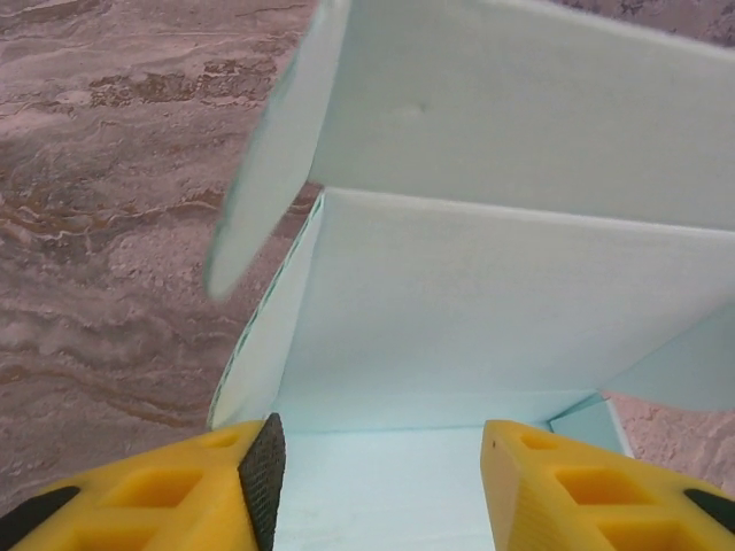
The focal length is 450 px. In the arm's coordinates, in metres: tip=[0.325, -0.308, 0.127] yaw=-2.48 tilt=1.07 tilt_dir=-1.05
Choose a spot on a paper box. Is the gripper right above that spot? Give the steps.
Paper box: at (495, 334)
Going straight down, the gripper lands at: (309, 511)
Error right in the picture ≈ 0.042 m
Error up in the picture ≈ 0.041 m
Picture right, in the arm's axes = (cos(yaw), sin(yaw)) = (cos(-2.48), sin(-2.48)) = (-0.789, -0.614)
Picture up, in the arm's axes = (-sin(yaw), cos(yaw)) = (0.614, -0.789)
Move = error right · picture right + error up · picture up = 0.042 · (-0.789, -0.614) + 0.041 · (0.614, -0.789) = (-0.008, -0.058) m
Target = tip + move = (0.325, -0.308) + (-0.008, -0.058) = (0.317, -0.366) m
Length of the move = √((-0.008)² + (-0.058)²) = 0.059 m
Lined up (within 0.02 m)? 0.059 ≥ 0.02, so no
